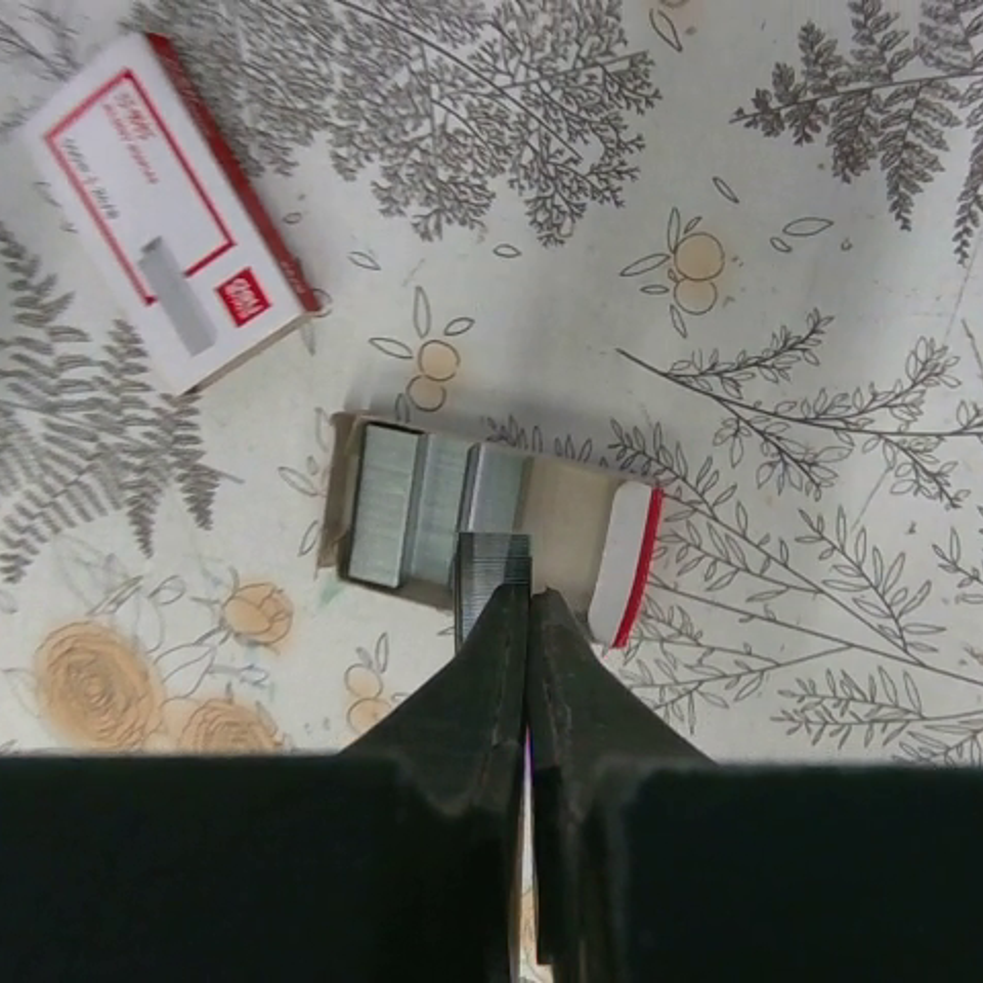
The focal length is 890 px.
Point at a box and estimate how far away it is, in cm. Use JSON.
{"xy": [148, 185], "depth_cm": 19.2}
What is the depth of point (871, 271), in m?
0.177
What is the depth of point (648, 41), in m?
0.176
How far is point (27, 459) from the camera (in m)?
0.229
